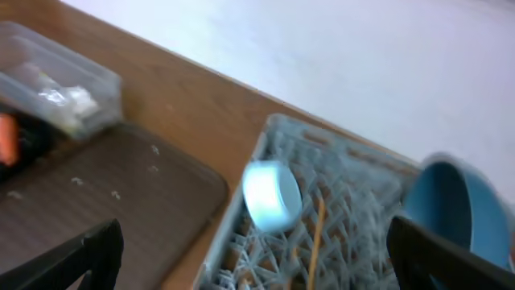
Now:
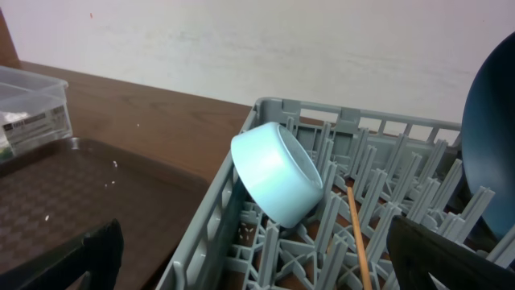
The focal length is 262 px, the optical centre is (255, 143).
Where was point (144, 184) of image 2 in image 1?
[177, 172]
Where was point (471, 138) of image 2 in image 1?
[410, 195]
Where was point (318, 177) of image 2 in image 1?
[298, 203]
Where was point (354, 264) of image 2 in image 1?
[308, 258]
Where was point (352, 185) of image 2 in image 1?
[326, 196]
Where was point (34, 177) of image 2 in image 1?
[100, 155]
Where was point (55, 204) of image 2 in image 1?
[119, 182]
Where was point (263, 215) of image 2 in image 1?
hidden
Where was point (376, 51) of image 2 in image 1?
[382, 80]
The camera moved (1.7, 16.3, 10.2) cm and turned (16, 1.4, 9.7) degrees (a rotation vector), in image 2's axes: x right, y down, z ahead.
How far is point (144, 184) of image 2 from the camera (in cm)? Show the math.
Same point in image 1: (177, 172)
Lens distortion: small
Without the rotation = (177, 172) rotated by (-16, -1.4, -9.7) degrees = (176, 266)
Parallax in y = 266 - 184 = 82 px
Pixels from centre = 266 - 143 = 123 px
Depth = (focal length * move down - pixels from centre * move ahead) / parallax = (262 * 16.3 - 123 * 10.2) / 82 = (4270.6 - 1254.6) / 82 = 3016 / 82 = 36.8 cm
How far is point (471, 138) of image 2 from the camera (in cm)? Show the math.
Same point in image 1: (410, 195)
Lens distortion: small
Without the rotation = (410, 195) rotated by (-16, -1.4, -9.7) degrees = (428, 246)
Parallax in y = 246 - 138 = 108 px
Pixels from centre = 246 - 143 = 103 px
Depth = (focal length * move down - pixels from centre * move ahead) / parallax = (262 * 16.3 - 103 * 10.2) / 108 = (4270.6 - 1050.6) / 108 = 3220 / 108 = 29.8 cm
